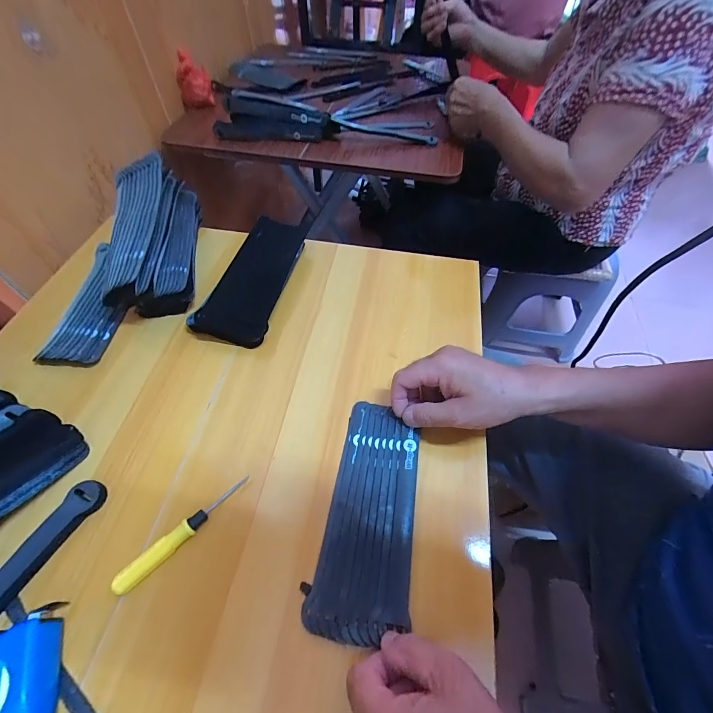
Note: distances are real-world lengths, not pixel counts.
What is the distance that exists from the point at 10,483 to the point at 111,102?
2.429 ft

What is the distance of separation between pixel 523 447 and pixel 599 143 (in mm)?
418

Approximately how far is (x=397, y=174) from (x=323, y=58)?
21.30 inches

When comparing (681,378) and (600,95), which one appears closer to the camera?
(681,378)

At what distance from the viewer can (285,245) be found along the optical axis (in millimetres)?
488

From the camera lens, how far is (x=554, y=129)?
23.15 inches

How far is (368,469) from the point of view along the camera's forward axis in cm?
33.9

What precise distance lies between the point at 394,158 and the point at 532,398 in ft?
1.775

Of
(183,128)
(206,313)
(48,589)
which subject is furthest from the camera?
(183,128)

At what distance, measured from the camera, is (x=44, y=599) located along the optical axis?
27.8cm

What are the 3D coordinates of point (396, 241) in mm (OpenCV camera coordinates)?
(103, -298, 891)

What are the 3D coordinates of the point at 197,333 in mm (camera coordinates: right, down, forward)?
(-198, -28, 429)

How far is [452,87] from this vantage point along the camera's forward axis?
629mm

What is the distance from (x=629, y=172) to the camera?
568 mm

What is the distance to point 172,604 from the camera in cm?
27.2

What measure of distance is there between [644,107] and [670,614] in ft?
1.850

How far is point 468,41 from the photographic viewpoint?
2.745 feet

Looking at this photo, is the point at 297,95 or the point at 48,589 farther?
the point at 297,95

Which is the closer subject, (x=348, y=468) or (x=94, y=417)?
(x=348, y=468)

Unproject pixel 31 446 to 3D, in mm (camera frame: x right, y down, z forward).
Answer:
(-298, 82, 316)

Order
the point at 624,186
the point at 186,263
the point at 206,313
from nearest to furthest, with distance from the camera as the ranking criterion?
the point at 206,313
the point at 186,263
the point at 624,186

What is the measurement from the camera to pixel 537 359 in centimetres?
103.8

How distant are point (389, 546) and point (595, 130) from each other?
0.577 metres
